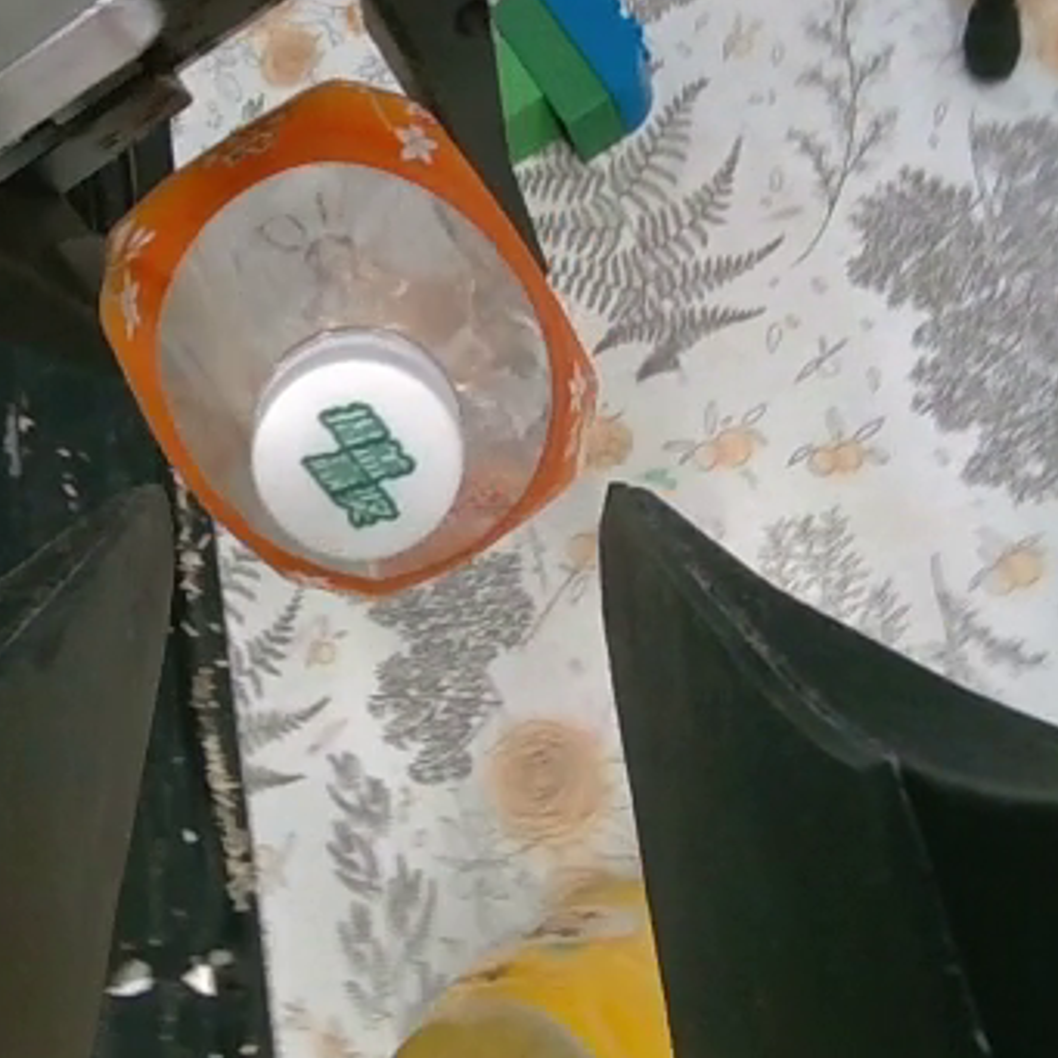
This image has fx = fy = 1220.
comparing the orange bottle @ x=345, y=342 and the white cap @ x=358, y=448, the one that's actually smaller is the white cap.
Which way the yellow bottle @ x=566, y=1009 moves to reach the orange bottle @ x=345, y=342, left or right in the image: left.
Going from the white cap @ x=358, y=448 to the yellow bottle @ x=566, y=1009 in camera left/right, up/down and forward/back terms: 1.5 inches right, 4.3 inches down and 2.3 inches forward.
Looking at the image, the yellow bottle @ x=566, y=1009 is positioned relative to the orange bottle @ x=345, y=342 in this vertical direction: down.
